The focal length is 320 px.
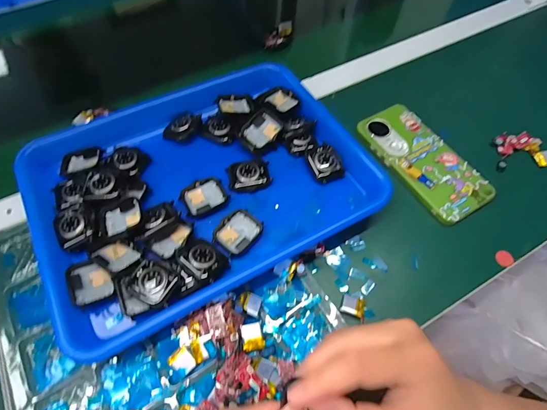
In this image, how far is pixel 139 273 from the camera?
0.886 feet

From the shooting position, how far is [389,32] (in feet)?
3.567

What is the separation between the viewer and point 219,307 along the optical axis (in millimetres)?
274

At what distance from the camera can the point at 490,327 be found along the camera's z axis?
1.938ft

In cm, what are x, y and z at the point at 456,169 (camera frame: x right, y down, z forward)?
(20.6, -4.0, 37.2)

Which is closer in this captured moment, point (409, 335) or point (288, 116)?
point (409, 335)

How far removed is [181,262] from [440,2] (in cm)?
115.9

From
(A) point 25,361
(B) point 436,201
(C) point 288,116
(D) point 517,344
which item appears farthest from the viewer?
(D) point 517,344

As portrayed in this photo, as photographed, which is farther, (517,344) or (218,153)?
(517,344)

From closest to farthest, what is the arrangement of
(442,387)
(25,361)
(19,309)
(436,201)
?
(442,387) → (25,361) → (19,309) → (436,201)

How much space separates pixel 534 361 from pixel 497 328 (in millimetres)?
77

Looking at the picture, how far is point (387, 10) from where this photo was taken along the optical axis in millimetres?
1030

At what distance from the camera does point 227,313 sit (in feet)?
0.905

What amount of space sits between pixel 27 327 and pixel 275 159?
0.285 metres

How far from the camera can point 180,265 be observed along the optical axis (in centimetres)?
28.2

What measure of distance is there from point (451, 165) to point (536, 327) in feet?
1.599

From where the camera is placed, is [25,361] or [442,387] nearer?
[442,387]

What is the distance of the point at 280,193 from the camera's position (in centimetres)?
33.9

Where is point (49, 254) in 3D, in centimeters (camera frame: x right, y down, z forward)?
(-19.8, 4.4, 27.5)

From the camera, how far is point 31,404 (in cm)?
23.7

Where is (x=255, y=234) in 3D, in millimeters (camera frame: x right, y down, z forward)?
(-18, 29, 312)

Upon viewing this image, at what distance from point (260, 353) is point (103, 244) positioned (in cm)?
17.3

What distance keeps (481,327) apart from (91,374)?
64.7 cm
